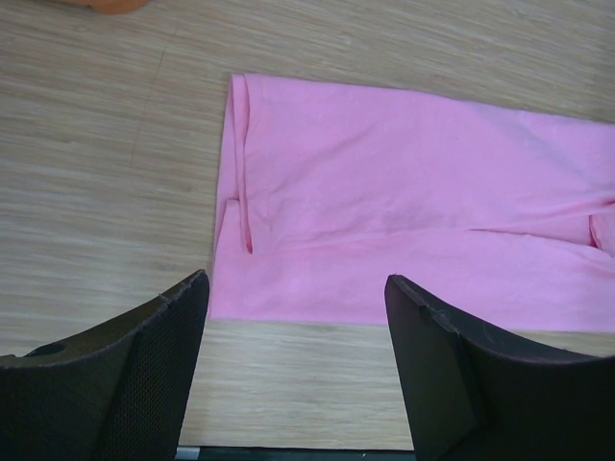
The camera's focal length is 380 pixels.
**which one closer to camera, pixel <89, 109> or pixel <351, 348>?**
pixel <89, 109>

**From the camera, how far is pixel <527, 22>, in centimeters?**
~38.0 centimetres

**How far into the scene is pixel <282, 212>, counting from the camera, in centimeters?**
~32.8 centimetres

